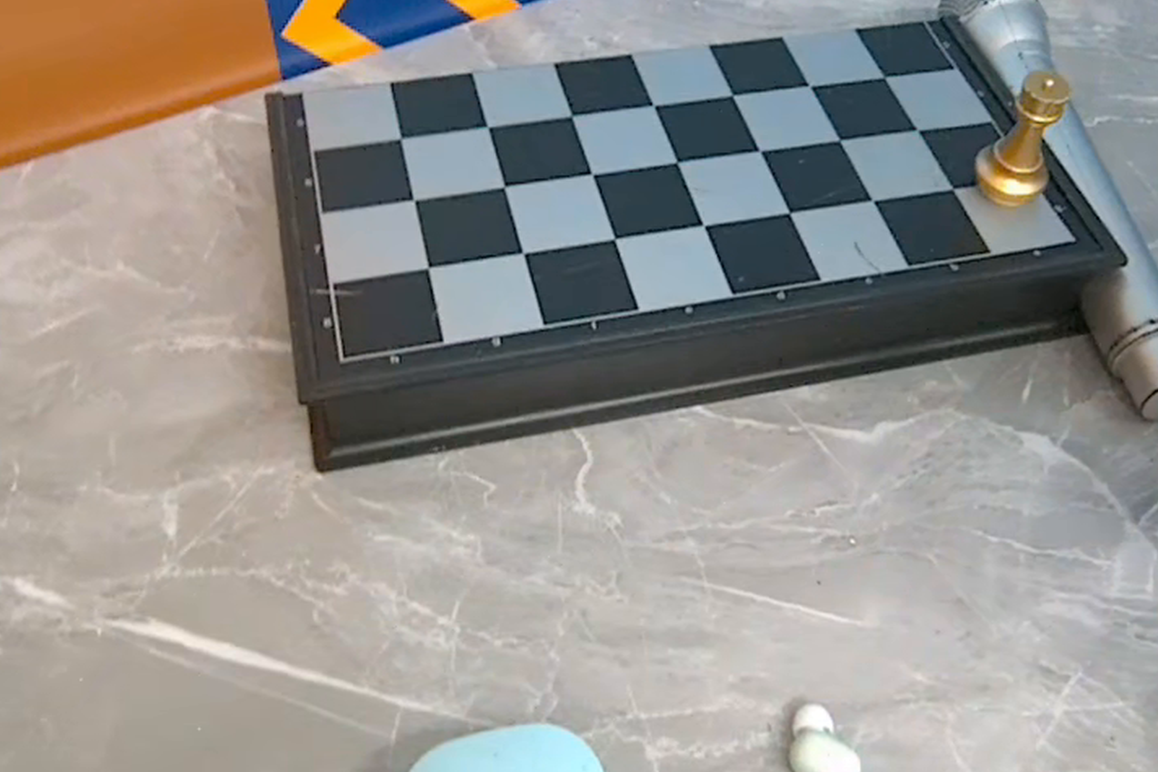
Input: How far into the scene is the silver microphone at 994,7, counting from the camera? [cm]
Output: ~50.7 centimetres
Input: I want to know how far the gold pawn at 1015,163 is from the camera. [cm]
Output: ~43.1 centimetres
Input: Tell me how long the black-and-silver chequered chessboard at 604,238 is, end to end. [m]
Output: ~0.311 metres
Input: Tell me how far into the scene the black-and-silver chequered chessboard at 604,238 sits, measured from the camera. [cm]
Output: ~41.8 centimetres
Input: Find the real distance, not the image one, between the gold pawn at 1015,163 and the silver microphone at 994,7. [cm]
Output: ~11.7 centimetres
